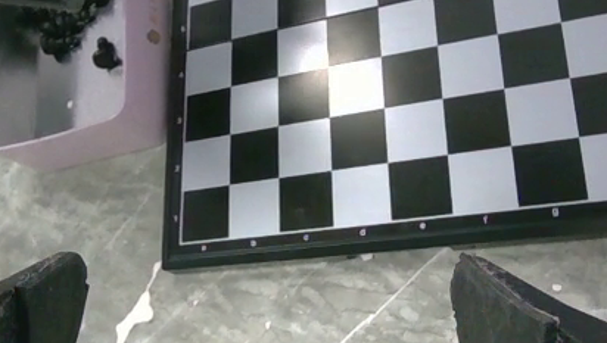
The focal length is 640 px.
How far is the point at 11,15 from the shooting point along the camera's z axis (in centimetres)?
46.7

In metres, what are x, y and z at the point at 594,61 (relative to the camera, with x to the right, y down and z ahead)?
(0.144, -0.055, 0.321)

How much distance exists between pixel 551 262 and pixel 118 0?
13.76 inches

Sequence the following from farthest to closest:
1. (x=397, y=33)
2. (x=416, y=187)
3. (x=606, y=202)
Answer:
(x=397, y=33) → (x=416, y=187) → (x=606, y=202)

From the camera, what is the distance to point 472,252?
33.1 centimetres

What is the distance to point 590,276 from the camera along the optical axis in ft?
1.010

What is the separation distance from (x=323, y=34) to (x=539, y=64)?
124 millimetres

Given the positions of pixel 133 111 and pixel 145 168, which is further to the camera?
pixel 145 168

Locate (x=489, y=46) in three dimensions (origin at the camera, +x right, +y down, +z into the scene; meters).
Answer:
(0.099, -0.066, 0.342)

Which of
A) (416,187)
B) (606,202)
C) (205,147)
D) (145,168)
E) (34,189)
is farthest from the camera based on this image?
(34,189)

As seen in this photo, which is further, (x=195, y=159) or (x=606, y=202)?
(x=195, y=159)

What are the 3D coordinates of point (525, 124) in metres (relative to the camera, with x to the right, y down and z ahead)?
(0.111, -0.024, 0.323)

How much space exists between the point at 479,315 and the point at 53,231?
0.373m

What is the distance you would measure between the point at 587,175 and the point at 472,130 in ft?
0.196

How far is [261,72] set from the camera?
0.391m

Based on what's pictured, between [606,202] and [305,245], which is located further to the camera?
[305,245]

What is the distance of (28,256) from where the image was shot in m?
0.438

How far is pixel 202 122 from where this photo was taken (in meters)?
0.396

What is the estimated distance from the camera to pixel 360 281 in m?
0.348

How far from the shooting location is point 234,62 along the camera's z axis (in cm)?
40.0

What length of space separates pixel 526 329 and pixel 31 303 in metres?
0.088

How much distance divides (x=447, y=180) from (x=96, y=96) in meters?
0.261

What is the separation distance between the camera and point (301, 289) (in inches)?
14.13
